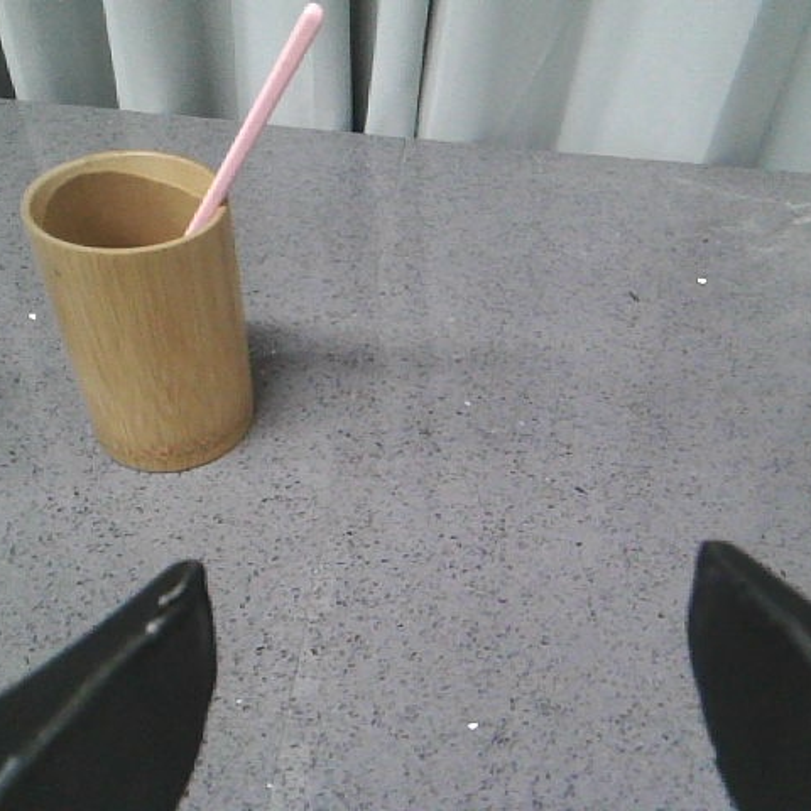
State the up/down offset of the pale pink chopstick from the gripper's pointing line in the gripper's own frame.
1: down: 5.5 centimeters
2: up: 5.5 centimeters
2: up: 5.5 centimeters
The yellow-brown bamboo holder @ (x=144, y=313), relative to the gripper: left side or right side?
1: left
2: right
1: left
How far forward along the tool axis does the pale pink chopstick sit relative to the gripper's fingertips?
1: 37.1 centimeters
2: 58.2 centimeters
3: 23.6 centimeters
3: 23.6 centimeters
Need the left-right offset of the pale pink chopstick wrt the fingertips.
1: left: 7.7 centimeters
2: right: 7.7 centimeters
1: left: 7.7 centimeters
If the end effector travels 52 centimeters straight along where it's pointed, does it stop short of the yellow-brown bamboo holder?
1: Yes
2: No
2: No
